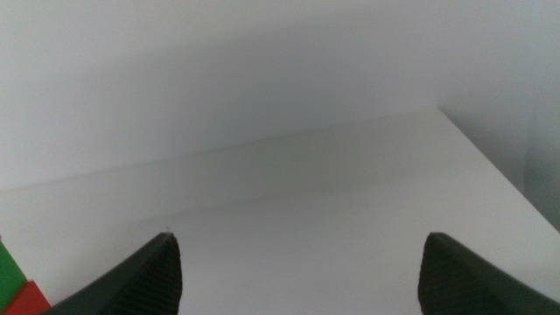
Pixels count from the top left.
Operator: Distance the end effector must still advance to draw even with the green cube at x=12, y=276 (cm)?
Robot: 17.4 cm along the approach axis.
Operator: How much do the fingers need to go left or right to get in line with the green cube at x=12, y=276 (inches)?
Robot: That's 9.1 in to the left.
